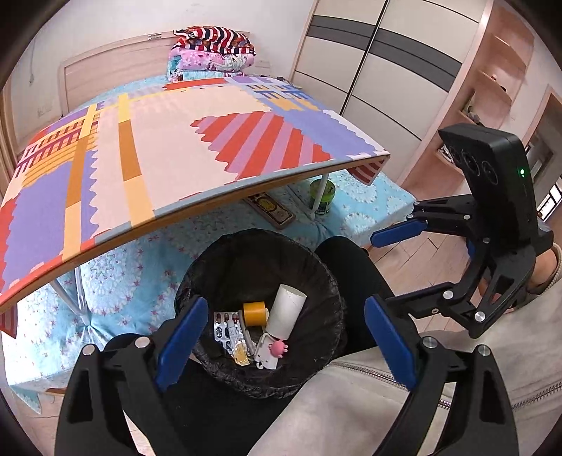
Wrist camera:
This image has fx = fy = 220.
**is the yellow tape roll near (255, 313) closer than 10 inches to the camera**
No

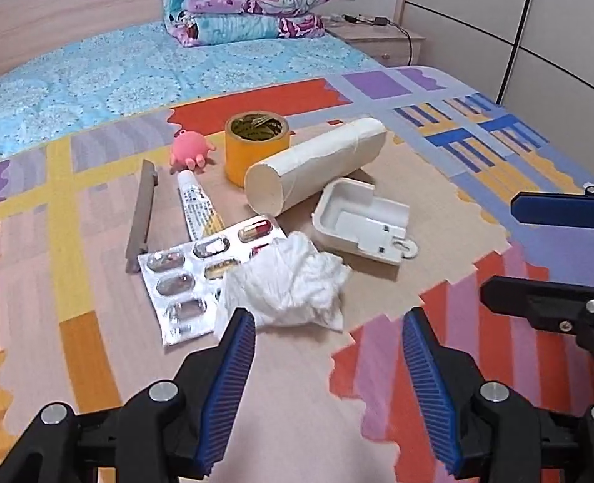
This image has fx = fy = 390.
**is the pink toy near (193, 152) closer than 8.1 inches to the camera**
No

